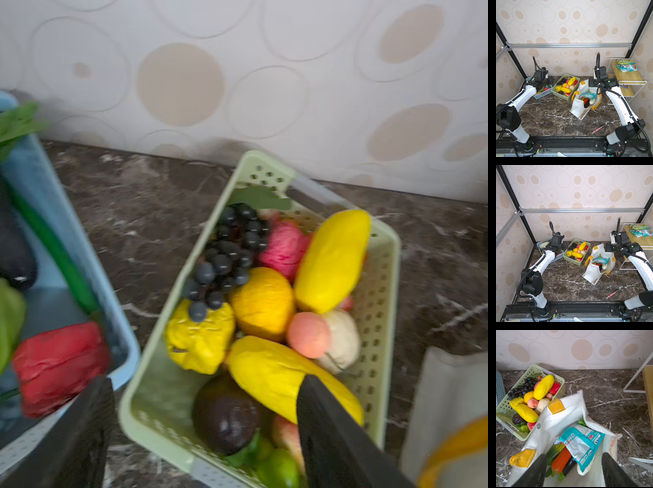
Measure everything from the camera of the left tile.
Give the horizontal offset in the image from the fingertips to the green basket at (380, 274). Answer in a sentence.
The left/right displacement of the green basket at (380, 274) relative to the tool tip is 21.1 centimeters to the right.
How far forward of the tool tip is the green basket at (380, 274), along the tool axis? Answer in a sentence.
For the fingertips to be even with the green basket at (380, 274), the arm must advance 21.8 centimeters.
